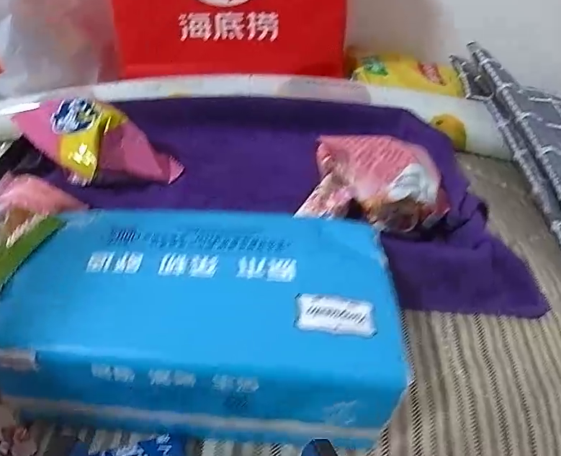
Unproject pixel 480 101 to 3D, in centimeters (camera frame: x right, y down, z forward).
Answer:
(21.3, -14.2, 42.5)

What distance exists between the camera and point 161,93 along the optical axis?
380mm

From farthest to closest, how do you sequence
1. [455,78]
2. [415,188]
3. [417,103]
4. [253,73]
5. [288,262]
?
[455,78], [253,73], [417,103], [415,188], [288,262]

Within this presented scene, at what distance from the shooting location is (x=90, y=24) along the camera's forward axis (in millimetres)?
431

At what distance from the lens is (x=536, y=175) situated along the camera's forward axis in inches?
13.14

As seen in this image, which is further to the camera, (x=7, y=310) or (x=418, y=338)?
(x=418, y=338)

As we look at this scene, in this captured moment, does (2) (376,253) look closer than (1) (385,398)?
No

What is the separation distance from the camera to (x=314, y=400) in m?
0.137

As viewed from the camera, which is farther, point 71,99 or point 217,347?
point 71,99

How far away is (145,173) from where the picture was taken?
305mm

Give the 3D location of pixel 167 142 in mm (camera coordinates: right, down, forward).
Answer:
(-93, -75, 366)

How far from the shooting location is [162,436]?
15.3cm

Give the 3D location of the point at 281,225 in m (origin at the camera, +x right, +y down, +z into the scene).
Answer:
(0.001, -0.001, 0.185)

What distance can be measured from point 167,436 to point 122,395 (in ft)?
0.096

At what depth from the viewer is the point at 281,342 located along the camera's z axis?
137 mm

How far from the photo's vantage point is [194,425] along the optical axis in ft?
0.500

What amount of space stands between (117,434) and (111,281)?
6.7 cm

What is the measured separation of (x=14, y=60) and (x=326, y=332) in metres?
0.417

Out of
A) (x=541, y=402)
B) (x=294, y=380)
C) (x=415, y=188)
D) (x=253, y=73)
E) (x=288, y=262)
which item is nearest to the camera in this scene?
(x=294, y=380)

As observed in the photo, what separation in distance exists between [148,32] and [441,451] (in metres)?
0.427

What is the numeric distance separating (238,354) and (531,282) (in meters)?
0.199

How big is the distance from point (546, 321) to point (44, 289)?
27.2 centimetres

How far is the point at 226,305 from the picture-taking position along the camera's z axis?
5.73 inches
